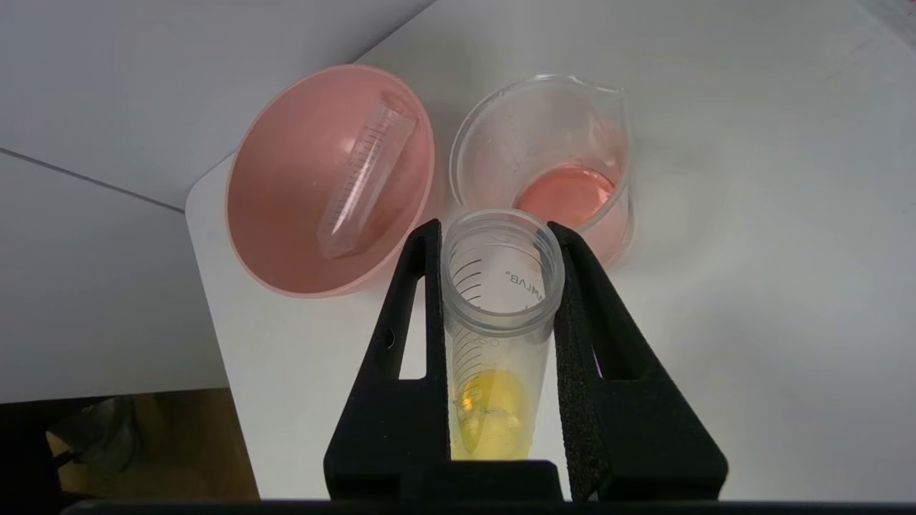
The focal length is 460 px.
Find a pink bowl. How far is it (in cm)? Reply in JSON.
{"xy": [297, 144], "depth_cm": 33.2}
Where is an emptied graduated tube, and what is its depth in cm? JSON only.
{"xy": [386, 131], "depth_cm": 31.1}
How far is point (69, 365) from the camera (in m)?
0.577
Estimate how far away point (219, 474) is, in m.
1.271
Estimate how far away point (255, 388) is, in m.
0.363
